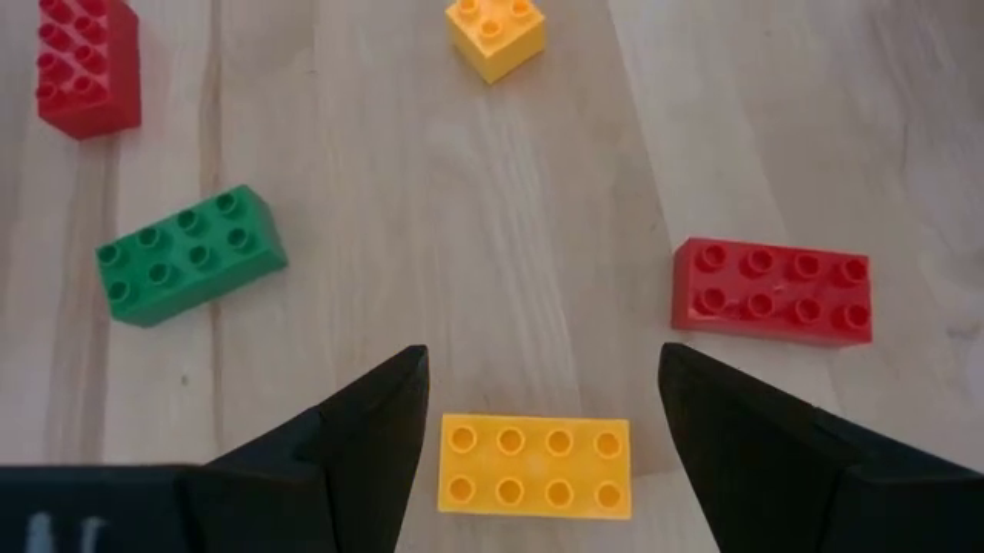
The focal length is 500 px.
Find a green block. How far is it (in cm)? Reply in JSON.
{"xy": [189, 254], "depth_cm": 18.6}
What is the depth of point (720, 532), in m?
0.083
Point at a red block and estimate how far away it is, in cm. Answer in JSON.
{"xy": [769, 289], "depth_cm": 17.5}
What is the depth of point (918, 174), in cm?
20.3
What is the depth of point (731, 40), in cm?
22.3
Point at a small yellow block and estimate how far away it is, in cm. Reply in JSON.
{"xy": [495, 34], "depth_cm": 20.5}
